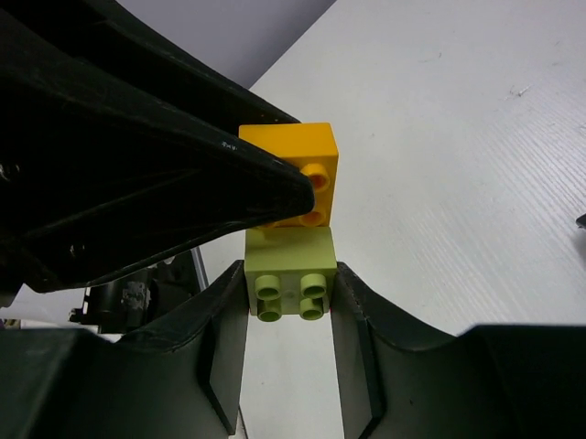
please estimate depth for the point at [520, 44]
about 32.9 cm
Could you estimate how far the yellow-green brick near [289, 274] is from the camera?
about 12.9 cm
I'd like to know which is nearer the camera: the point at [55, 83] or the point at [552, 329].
the point at [552, 329]
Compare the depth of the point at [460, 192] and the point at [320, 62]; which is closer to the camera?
the point at [460, 192]
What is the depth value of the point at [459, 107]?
about 34.9 cm
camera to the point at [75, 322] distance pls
about 37.3 cm
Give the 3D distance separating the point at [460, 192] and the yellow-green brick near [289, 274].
about 25.5 cm
